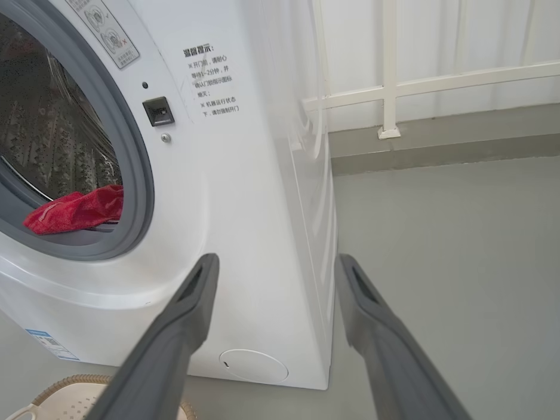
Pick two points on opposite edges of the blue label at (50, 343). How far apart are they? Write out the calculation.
True size ≈ 10.4 cm
Edge pixels: (32, 329), (71, 360)
Apparent size = sqrt((71 - 32)^2 + (360 - 329)^2) = 50 px
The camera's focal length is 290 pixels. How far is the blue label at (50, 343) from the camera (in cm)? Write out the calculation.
Depth = focal length * true size / apparent size = 290 * 10.4 / 50 = 60.3 cm
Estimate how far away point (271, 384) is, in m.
0.445
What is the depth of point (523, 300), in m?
0.483
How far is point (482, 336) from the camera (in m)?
0.455
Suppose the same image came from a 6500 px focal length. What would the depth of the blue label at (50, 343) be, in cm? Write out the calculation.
Depth = focal length * true size / apparent size = 6500 * 10.4 / 50 = 1352.0 cm
